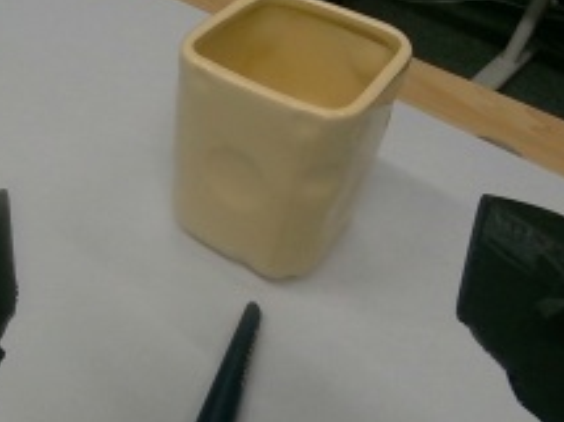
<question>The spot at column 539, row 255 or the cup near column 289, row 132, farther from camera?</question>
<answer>cup near column 289, row 132</answer>
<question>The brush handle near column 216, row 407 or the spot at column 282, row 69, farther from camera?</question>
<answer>spot at column 282, row 69</answer>
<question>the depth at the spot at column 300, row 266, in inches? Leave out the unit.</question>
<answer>11.2</answer>
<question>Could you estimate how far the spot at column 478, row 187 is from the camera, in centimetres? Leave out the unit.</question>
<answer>37.3</answer>
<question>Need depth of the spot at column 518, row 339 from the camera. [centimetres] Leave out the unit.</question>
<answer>8.8</answer>
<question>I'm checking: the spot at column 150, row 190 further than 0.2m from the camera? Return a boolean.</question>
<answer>True</answer>
